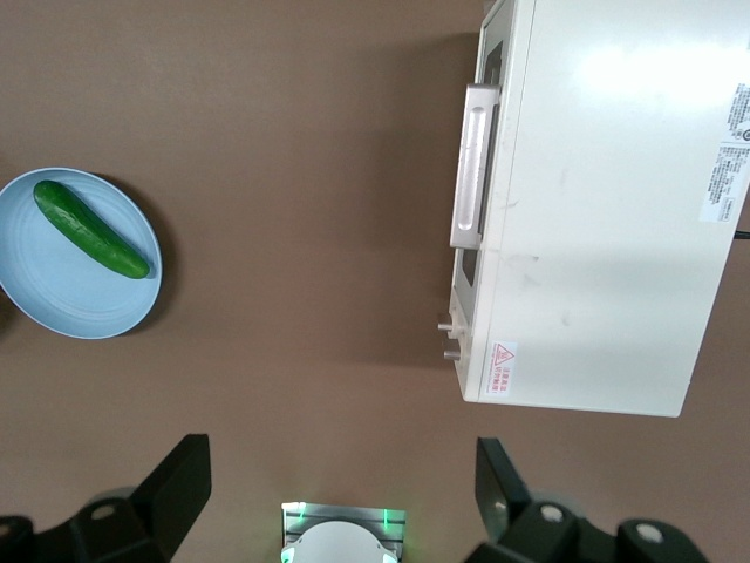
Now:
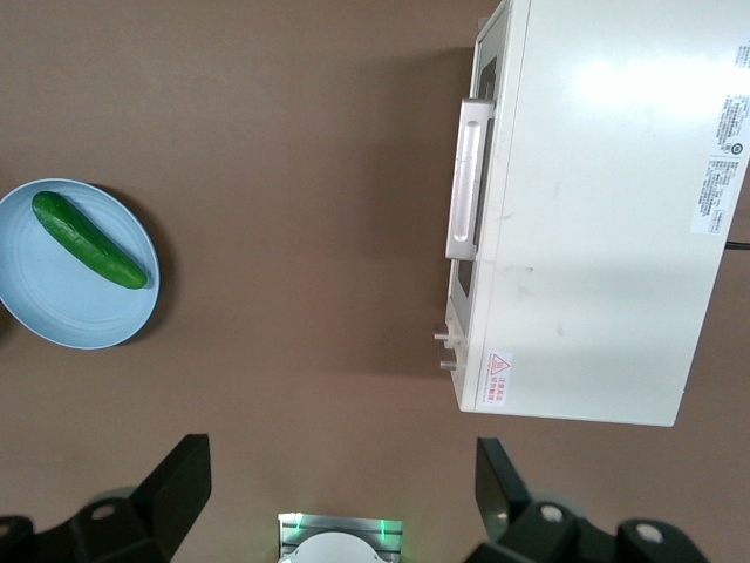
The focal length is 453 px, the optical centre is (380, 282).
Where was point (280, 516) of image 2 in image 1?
[284, 505]
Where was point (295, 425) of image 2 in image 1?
[299, 415]
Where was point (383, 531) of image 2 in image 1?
[386, 521]
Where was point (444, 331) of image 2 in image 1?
[448, 321]
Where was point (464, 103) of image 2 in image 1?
[469, 89]
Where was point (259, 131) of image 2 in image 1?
[261, 119]
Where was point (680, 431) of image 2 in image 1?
[686, 421]
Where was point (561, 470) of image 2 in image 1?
[565, 461]
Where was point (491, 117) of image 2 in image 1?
[497, 103]
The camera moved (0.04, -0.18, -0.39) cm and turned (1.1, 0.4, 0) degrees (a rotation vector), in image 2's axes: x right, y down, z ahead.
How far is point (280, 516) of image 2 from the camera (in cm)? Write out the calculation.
Same point in image 1: (284, 505)
Lens distortion: small
Without the rotation = (284, 505) rotated by (-1.1, -0.4, 0) degrees = (280, 516)
Parallax in x = 280 − 280 = 0 px, too small to triangulate
Estimated depth ≈ 71.2 cm
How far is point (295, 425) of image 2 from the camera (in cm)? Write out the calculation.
Same point in image 1: (299, 415)
Lens distortion: small
Without the rotation = (299, 415) rotated by (-1.1, -0.4, 0) degrees = (295, 425)
Parallax in x = 295 − 295 = 0 px, too small to triangulate
Estimated depth ≈ 66.5 cm
